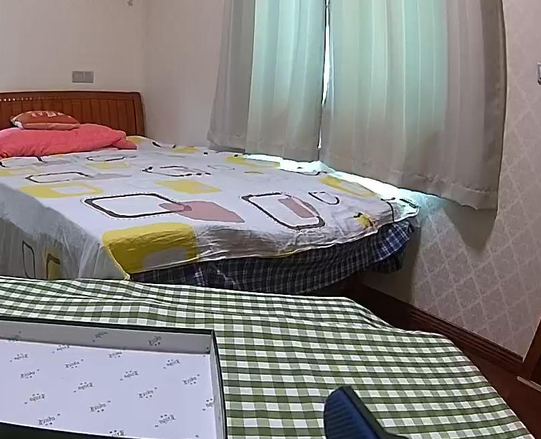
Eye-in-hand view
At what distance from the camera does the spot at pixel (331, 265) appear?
~1.36m
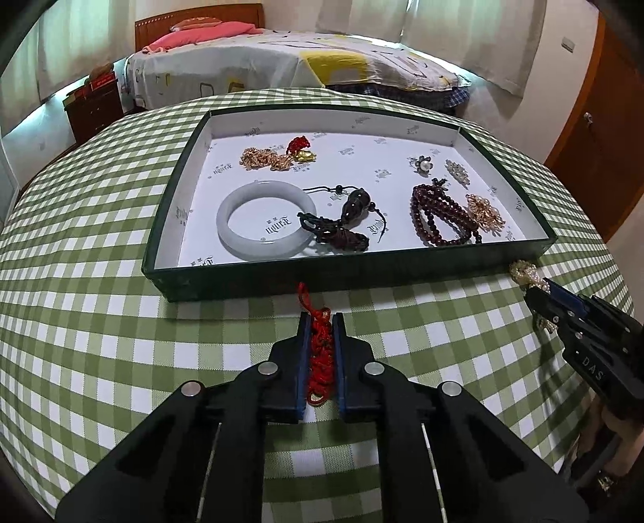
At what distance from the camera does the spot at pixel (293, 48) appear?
~0.42m
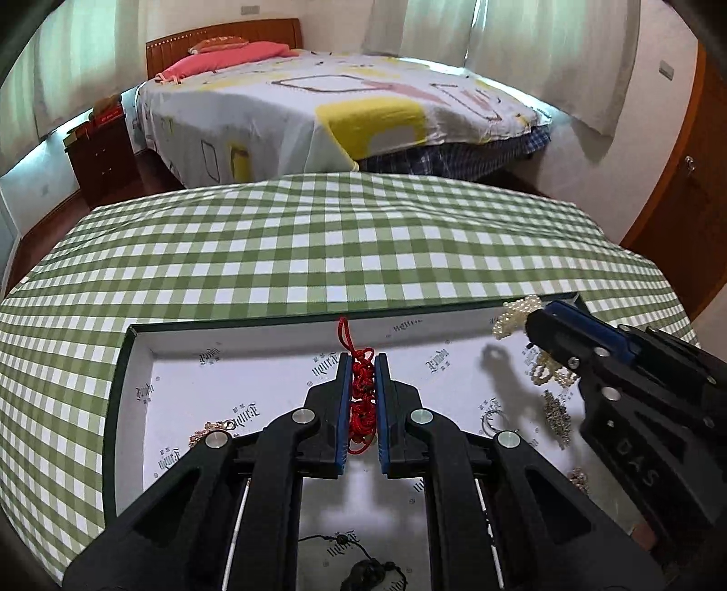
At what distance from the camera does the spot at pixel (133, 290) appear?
~0.19m
